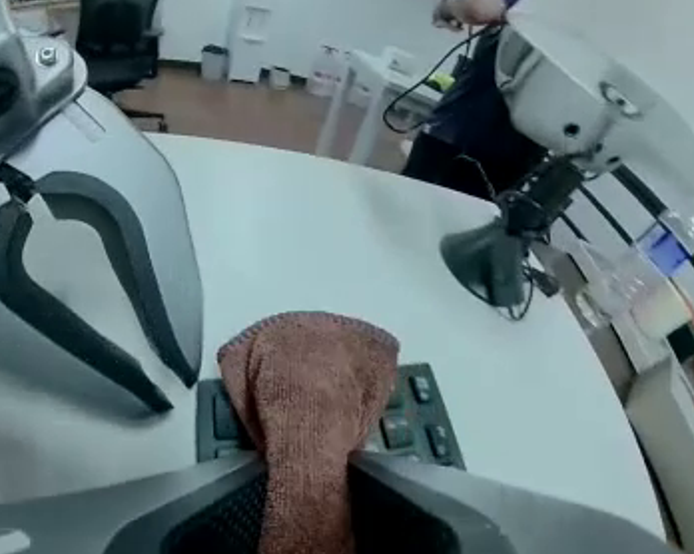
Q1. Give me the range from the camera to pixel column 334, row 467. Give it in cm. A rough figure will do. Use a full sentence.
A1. The camera is separated from pixel column 334, row 467 by 9 cm.

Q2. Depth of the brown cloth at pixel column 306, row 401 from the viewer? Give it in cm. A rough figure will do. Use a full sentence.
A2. The brown cloth at pixel column 306, row 401 sits 10 cm from the camera.

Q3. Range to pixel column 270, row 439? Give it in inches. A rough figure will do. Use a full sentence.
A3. From where the picture was taken, pixel column 270, row 439 is about 4 in away.

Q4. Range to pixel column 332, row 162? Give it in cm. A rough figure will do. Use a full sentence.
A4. Seen from the camera, pixel column 332, row 162 lies at a depth of 34 cm.

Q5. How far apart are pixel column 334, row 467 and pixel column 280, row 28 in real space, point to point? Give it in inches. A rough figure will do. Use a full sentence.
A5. A straight line from pixel column 334, row 467 to pixel column 280, row 28 would be 144 in long.

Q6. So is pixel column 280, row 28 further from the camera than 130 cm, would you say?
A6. Yes.

